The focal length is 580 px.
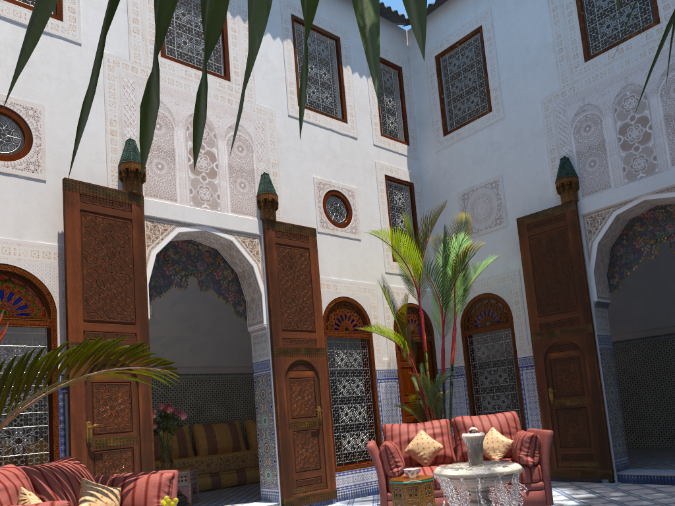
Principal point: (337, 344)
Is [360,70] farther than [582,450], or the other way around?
[360,70]

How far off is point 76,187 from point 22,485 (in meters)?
2.25

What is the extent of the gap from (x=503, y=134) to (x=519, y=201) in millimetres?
737

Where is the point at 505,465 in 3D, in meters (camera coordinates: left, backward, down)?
(-0.74, -2.55, 0.54)

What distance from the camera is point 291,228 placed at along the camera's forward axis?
5.21 metres

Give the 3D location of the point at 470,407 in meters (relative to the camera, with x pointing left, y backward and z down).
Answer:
(-1.41, -6.12, 0.67)

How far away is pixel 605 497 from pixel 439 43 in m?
5.12

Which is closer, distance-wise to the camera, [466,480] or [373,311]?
[466,480]

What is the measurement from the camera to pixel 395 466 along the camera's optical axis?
4.20m

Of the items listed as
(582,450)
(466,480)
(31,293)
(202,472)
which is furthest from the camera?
(202,472)

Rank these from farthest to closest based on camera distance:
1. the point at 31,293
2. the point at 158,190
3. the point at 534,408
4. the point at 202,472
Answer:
the point at 202,472 > the point at 534,408 > the point at 158,190 > the point at 31,293

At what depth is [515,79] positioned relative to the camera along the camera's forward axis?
5783mm

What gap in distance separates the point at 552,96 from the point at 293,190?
8.57 feet

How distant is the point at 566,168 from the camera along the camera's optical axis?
5.26 metres

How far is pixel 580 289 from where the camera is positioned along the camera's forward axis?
515cm

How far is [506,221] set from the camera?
5.83m

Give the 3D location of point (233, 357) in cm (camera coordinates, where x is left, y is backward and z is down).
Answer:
(133, -736, 17)

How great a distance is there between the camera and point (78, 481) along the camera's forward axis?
2.97 meters

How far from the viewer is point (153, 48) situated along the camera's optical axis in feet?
15.2

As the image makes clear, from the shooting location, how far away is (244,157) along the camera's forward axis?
5.07m

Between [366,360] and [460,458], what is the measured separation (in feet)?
5.20

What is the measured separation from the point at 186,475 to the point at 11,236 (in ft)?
7.97

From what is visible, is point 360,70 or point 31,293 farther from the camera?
point 360,70
